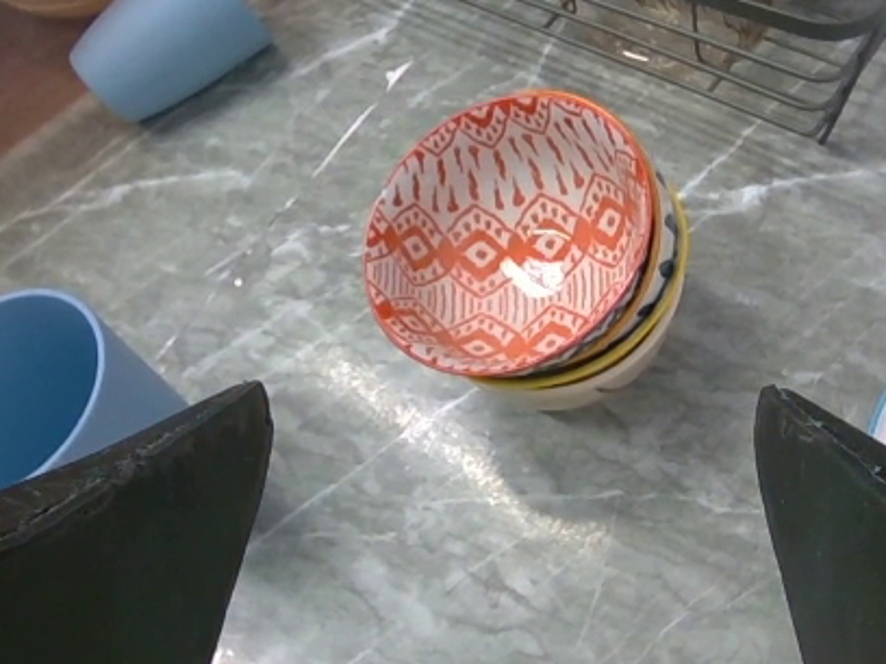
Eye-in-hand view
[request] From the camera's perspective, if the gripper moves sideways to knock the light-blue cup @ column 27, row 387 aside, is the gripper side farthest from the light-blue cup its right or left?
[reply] Right.
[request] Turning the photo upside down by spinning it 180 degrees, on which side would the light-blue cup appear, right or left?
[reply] Right.
